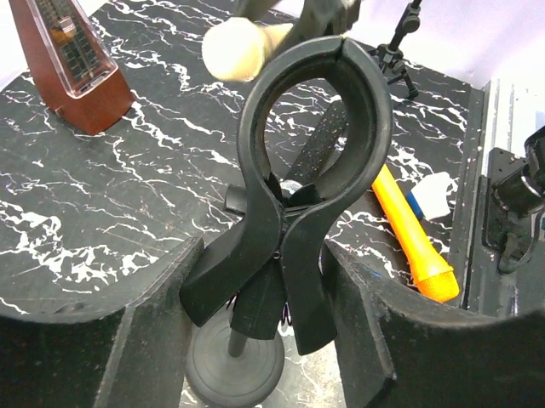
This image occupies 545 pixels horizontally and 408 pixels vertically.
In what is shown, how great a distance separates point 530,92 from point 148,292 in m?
0.837

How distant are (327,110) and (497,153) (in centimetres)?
30.3

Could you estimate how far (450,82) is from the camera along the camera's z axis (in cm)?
64.4

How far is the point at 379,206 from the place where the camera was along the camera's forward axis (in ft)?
1.611

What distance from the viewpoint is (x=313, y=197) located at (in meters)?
0.119

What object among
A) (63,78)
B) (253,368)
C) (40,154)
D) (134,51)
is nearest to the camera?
(253,368)

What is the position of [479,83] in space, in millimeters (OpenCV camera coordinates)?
(437, -253, 677)

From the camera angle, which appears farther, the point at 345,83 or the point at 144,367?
the point at 345,83

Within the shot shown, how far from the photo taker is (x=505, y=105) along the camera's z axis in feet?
2.078

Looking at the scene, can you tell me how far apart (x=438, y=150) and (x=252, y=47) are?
417mm

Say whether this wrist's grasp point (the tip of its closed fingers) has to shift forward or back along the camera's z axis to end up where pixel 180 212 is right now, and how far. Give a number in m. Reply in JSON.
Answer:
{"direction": "forward", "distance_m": 0.297}

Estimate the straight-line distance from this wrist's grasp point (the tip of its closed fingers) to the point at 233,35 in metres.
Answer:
0.194

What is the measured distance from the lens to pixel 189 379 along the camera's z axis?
0.337 m

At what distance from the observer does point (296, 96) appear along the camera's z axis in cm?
57.1

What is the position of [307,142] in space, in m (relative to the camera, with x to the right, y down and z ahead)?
(0.061, -0.095, 0.491)

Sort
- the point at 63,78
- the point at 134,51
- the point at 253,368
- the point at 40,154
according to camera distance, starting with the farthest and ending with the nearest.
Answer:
the point at 134,51 > the point at 40,154 > the point at 63,78 > the point at 253,368

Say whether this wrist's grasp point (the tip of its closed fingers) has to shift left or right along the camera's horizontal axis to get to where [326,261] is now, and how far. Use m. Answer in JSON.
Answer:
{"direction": "right", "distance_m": 0.027}

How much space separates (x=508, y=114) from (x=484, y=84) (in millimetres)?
90

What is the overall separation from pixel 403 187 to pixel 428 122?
0.158m

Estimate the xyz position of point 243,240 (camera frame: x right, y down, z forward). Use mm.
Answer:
(-8, 12, 114)

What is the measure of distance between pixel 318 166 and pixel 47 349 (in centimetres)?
44.0

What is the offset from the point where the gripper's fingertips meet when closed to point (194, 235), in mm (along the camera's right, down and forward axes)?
(-91, 20, 284)

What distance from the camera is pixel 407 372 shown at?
0.213 feet

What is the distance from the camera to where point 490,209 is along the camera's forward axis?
0.507 m

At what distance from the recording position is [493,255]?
0.480m

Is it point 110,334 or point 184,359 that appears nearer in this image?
point 110,334

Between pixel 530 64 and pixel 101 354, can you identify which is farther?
pixel 530 64
